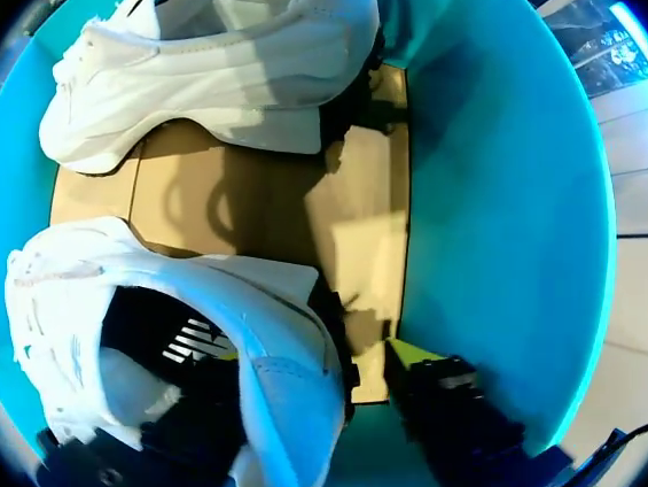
Q: Distance from camera to the spot at (315,138) minus distance to the spot at (302,61): what is it?
A. 3.7 centimeters
B. 5.5 centimeters
C. 8.2 centimeters
D. 12.0 centimeters
A: B
Q: I want to know how far the spot at (392,225) is from the camera.
A. 16.2 centimeters
B. 10.8 centimeters
A: A
Q: In this picture, how far from the camera is the teal cardboard shoebox near (507,196)?
A. 7.4 centimeters
B. 12.2 centimeters
A: A
Q: Give me the direct distance from the spot at (392,225) to the teal cardboard shoebox near (507,196).
A. 3.0 centimeters
B. 5.2 centimeters
C. 1.7 centimeters
D. 9.2 centimeters
A: D
